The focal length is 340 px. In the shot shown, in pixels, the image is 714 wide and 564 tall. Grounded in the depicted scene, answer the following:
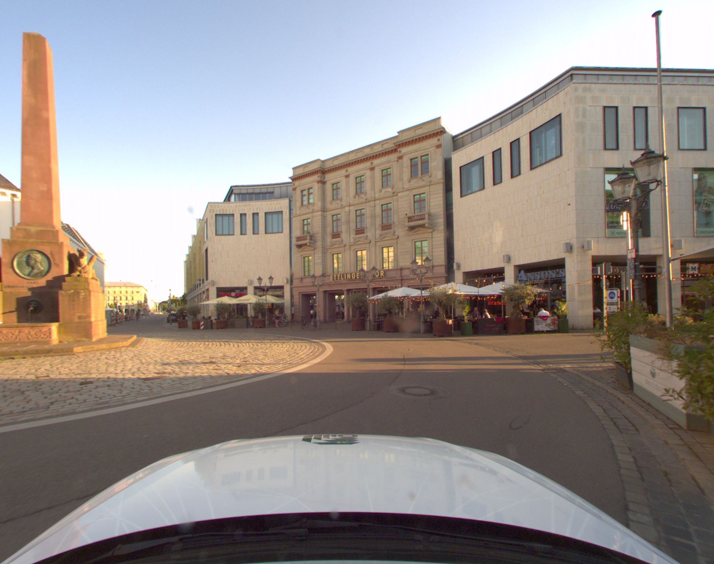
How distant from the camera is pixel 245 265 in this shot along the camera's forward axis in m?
38.8

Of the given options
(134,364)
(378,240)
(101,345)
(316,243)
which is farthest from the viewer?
(316,243)

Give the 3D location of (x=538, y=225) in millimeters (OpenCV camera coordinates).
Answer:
(11435, -3514, 23269)

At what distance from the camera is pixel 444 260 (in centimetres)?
2938

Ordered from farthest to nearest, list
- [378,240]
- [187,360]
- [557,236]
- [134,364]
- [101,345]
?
[378,240]
[557,236]
[101,345]
[187,360]
[134,364]

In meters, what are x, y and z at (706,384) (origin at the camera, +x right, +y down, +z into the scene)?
(3.34, 0.99, 3.57)

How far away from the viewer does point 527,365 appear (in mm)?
9077

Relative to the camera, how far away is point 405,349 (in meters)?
11.9

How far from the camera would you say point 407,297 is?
26.9m

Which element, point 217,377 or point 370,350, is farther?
point 370,350

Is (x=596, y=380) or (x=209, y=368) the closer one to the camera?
(x=596, y=380)

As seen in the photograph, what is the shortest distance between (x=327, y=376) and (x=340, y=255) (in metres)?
29.7

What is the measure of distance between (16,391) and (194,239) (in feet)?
167

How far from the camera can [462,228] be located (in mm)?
28685

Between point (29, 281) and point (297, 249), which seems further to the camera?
point (297, 249)

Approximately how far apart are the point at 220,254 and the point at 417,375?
118ft

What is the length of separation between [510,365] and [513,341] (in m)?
5.90

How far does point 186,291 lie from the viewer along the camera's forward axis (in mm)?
68042

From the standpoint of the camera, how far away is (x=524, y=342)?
14151mm

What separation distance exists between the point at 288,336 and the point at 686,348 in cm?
1625

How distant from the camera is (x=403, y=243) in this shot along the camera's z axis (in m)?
31.3

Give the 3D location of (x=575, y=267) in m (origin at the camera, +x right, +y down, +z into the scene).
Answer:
(12.34, -0.77, 20.87)

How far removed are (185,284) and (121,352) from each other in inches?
2530
